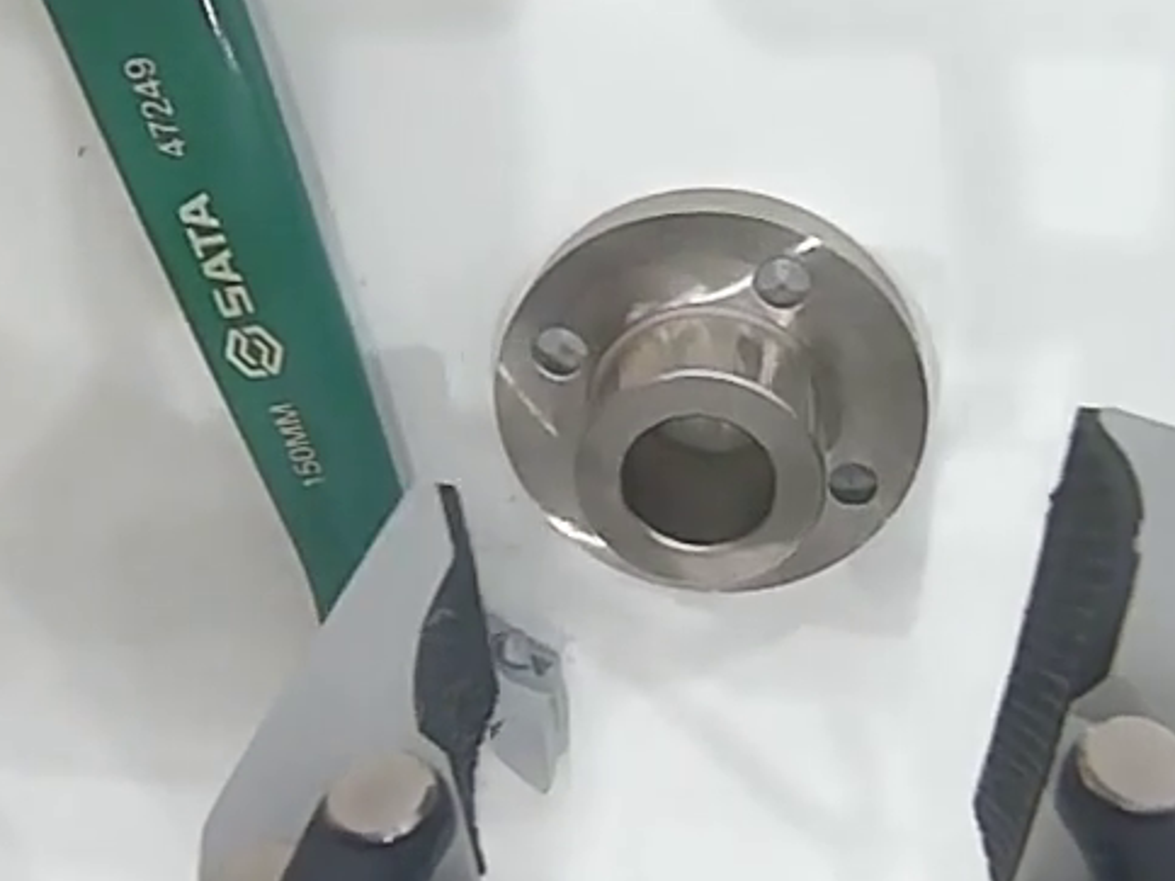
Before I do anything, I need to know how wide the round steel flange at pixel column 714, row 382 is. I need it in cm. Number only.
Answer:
5.6
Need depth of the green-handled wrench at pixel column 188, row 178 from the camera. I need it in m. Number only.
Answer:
0.136
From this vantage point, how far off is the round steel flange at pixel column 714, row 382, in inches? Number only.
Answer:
5.4
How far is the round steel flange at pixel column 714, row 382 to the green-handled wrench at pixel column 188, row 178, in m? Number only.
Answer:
0.066
